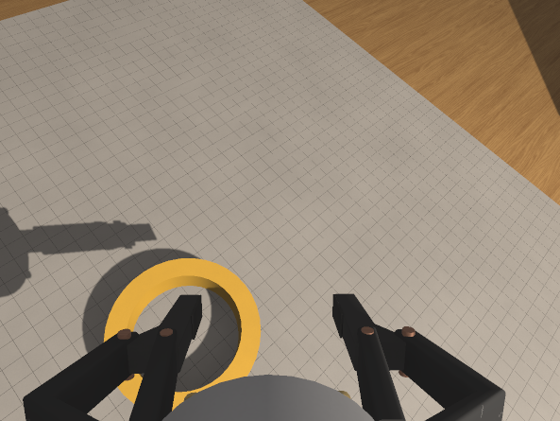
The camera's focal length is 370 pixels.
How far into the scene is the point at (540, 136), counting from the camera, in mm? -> 1751mm.
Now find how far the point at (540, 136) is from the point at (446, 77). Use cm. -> 51.1cm.
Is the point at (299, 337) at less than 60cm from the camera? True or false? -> True.
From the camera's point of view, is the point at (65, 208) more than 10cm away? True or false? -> True.
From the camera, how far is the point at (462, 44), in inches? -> 78.7in.
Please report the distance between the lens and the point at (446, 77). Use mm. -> 1838mm.
